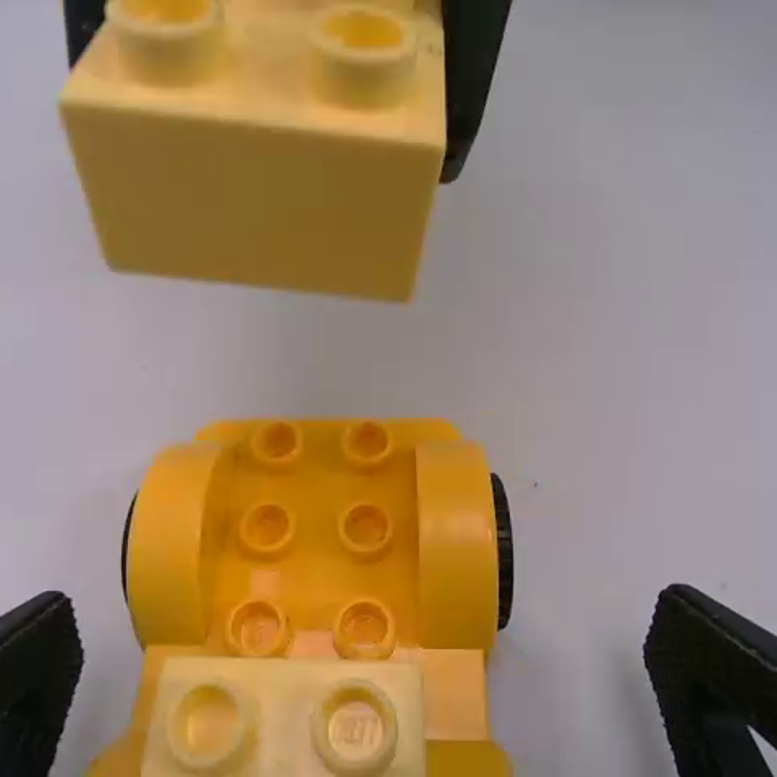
tool tip to the yellow block at pixel 256,138	2.8 in
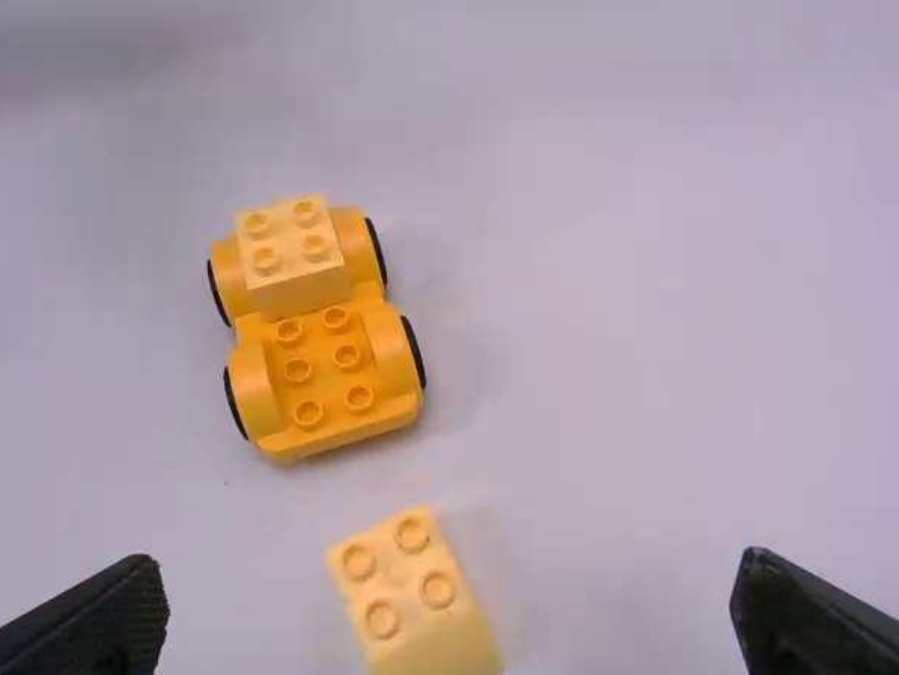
tool tip to the pale yellow block at pixel 422,629	2.5 in
